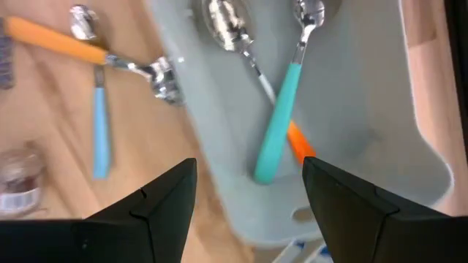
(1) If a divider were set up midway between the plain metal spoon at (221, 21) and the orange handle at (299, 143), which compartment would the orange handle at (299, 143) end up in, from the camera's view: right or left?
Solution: right
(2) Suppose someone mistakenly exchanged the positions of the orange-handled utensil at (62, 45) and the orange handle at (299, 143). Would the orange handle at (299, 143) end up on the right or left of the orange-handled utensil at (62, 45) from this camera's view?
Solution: left
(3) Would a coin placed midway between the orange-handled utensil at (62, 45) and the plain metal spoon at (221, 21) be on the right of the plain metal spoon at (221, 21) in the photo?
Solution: no
